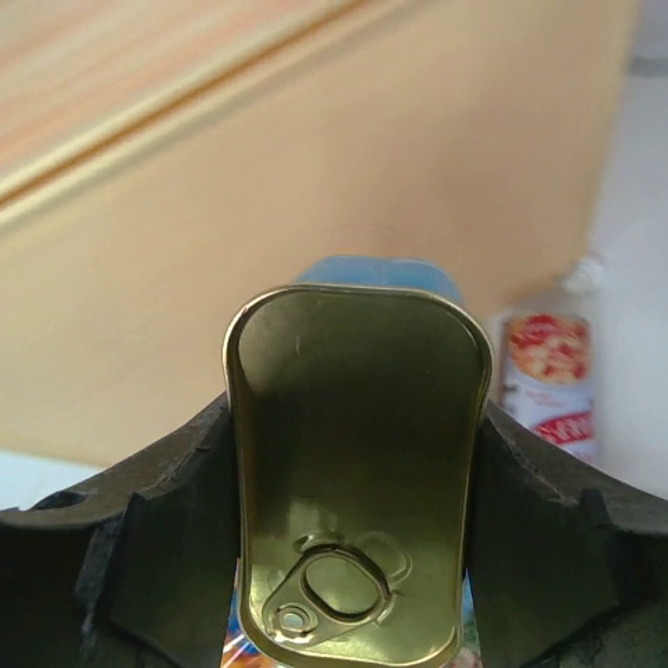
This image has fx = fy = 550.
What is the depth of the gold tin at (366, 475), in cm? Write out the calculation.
Actual size ≈ 4.9 cm
Edge pixels: (240, 475), (468, 475)
Size in pixels = 468 - 240 = 228 px
Depth = focal length * actual size / size in pixels = 550 * 4.9 / 228 = 11.8 cm
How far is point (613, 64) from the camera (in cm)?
24.8
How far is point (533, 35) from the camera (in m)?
0.22
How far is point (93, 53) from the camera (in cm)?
21.1
